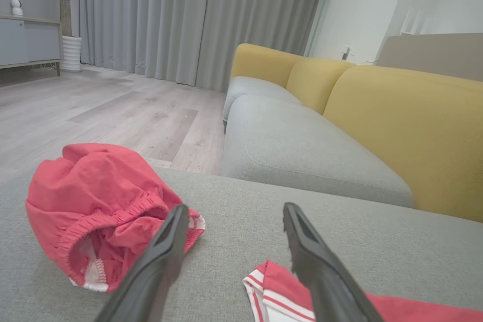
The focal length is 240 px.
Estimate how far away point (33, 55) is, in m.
2.003
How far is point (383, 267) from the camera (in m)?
0.306
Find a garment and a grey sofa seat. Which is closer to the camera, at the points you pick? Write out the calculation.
Garment: pixel (100, 202), depth ≈ 22.3 cm
Grey sofa seat: pixel (288, 150), depth ≈ 72.5 cm
Compare the depths: 22.3 < 72.5
Closer to the camera: garment
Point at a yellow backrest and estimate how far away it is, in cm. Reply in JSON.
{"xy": [459, 131], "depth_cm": 66.8}
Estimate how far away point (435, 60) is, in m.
1.173
